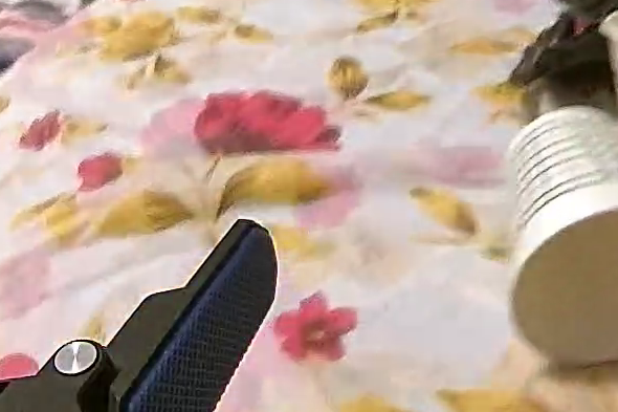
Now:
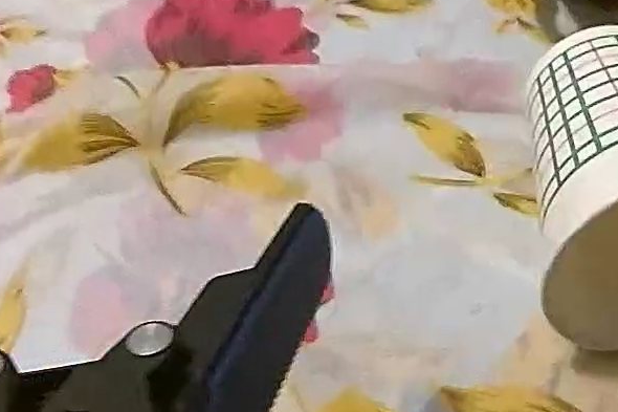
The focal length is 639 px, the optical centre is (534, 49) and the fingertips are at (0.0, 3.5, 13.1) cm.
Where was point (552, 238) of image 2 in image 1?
[512, 271]
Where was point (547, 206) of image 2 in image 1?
[514, 249]
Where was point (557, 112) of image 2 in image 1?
[523, 177]
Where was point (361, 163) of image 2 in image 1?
[376, 228]
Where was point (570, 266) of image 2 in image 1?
[527, 292]
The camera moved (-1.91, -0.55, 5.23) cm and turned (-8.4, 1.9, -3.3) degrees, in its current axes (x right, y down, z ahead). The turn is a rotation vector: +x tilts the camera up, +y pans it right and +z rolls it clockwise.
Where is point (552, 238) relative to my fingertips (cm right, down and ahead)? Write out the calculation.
Match in image 1: (512, 271)
Lens distortion: small
Corrected for the turn = (512, 271) rotated by (8.4, -1.9, 3.3) degrees = (482, 169)
Parallax in x = 482 - 552 = -70 px
Pixels from centre = 482 - 534 = -52 px
Depth = (focal length * move right - pixels from centre * move ahead) / parallax = (639 * (-1.91) - (-52) * 5.23) / (-70) = (-1220.49 - (-271.96)) / (-70) = -948.53 / (-70) = 13.6 cm
Right of the camera = (x - centre x) * depth / focal length = (552 - 534) * 13.6 / 639 = 0.4 cm
Down from the camera = (y - centre y) * depth / focal length = (238 - 49) * 13.6 / 639 = 4.0 cm
From the fingertips = (right, down, depth) - fingertips = (0.4, 4.0, 13.6) - (0.0, 3.5, 13.1) = (0.4, 0.5, 0.5) cm
Between the fingers? yes
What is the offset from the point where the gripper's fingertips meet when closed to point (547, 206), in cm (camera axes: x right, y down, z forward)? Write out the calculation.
Match in image 1: (514, 249)
Lens distortion: small
Corrected for the turn = (514, 249) rotated by (8.4, -1.9, 3.3) degrees = (485, 148)
Parallax in x = 485 - 547 = -62 px
Pixels from centre = 485 - 534 = -49 px
Depth = (focal length * move right - pixels from centre * move ahead) / parallax = (639 * (-1.91) - (-49) * 5.23) / (-62) = (-1220.49 - (-256.27)) / (-62) = -964.22 / (-62) = 15.6 cm
Right of the camera = (x - centre x) * depth / focal length = (547 - 534) * 15.6 / 639 = 0.3 cm
Down from the camera = (y - centre y) * depth / focal length = (206 - 49) * 15.6 / 639 = 3.8 cm
From the fingertips = (right, down, depth) - fingertips = (0.3, 3.8, 15.6) - (0.0, 3.5, 13.1) = (0.3, 0.3, 2.5) cm
Between the fingers? no
